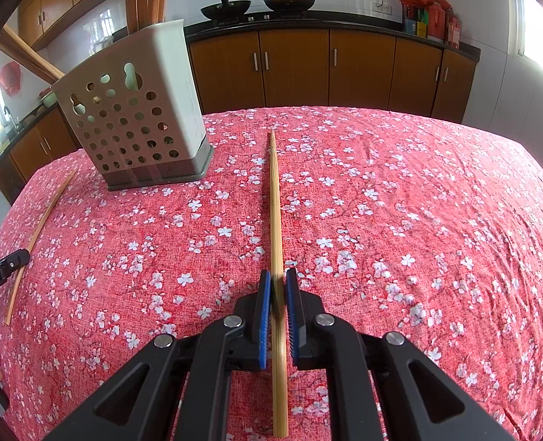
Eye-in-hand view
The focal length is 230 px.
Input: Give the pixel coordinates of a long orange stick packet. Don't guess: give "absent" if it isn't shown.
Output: absent
Input: Based on this photo, what's the distance between the point at <225, 377> and the point at <217, 219> (centimetres)? Roughly is fine. Leave out the unit.
Output: 12
Input: At which pixel can you see the perforated grey utensil holder, and how far away, in centimetres? Don't guess: give "absent" if it isn't shown.
Output: <139, 111>, 14 cm
